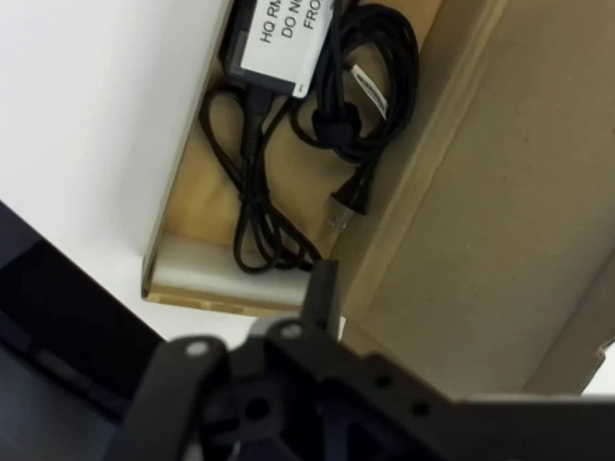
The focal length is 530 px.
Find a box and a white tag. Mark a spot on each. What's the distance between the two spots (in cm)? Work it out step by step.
Box: at (611, 81), depth ≈ 26.0 cm
White tag: at (289, 25), depth ≈ 24.7 cm
Difference in the image plane ≈ 15.9 cm
Depth difference = 26.0 - 24.7 = 1.3 cm
Straight-line distance = √(difference in the image plane² + depth difference²) = √(15.9² + 1.3²) = 16.0 cm
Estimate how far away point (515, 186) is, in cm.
28.8
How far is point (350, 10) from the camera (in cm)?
28.3
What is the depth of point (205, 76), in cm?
25.3
